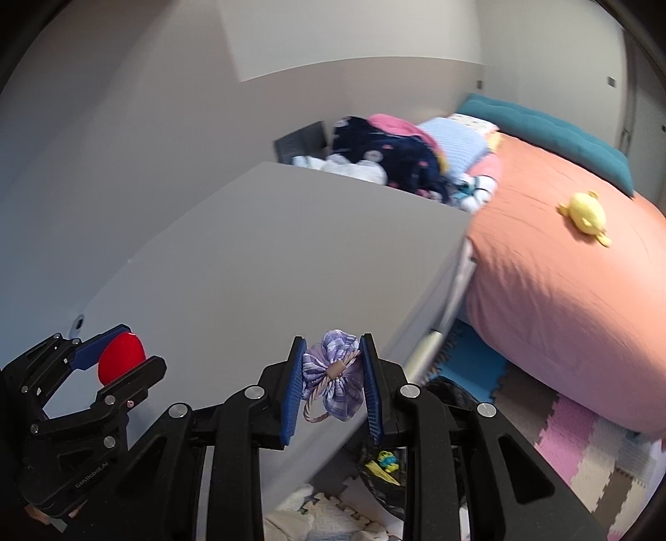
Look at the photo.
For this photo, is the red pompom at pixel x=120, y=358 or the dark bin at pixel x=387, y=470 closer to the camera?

The red pompom is in front.

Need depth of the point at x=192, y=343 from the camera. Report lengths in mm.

About 258 mm.

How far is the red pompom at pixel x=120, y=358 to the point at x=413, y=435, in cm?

Looks like 16.8 cm.

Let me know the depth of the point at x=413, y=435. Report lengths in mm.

The depth is 65 mm.

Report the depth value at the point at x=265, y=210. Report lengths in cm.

40.9 cm, roughly.

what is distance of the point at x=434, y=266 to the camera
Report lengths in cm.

Somewhere near 27.2 cm.

